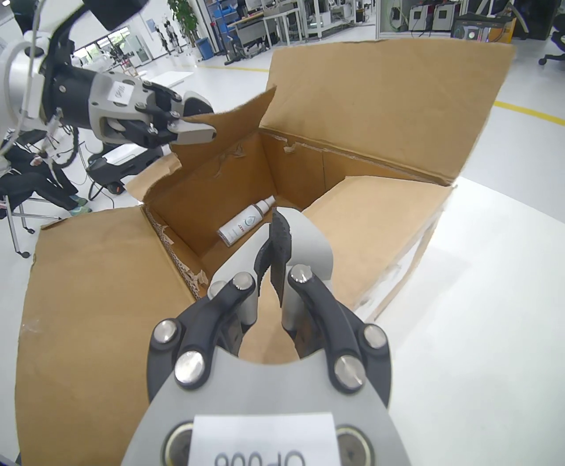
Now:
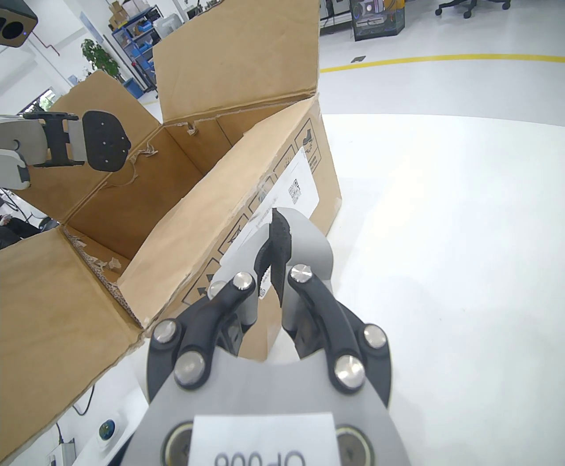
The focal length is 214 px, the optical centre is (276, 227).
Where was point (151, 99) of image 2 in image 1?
[219, 64]
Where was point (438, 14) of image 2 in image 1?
[541, 63]
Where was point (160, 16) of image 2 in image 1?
out of view
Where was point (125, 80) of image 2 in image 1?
[200, 38]
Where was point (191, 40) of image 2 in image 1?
[325, 65]
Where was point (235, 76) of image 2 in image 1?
[365, 124]
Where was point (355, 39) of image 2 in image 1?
hidden
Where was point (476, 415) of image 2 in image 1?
out of view
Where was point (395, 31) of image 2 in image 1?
hidden
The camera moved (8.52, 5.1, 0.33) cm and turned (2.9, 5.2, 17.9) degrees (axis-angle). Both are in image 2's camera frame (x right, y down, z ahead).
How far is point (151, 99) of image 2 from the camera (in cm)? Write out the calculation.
Same point in image 1: (219, 64)
Lens distortion: too large to triangulate
Depth ≈ 455.6 cm
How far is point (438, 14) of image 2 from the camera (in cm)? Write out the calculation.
Same point in image 1: (541, 63)
Lens distortion: too large to triangulate
Depth ≈ 186.4 cm
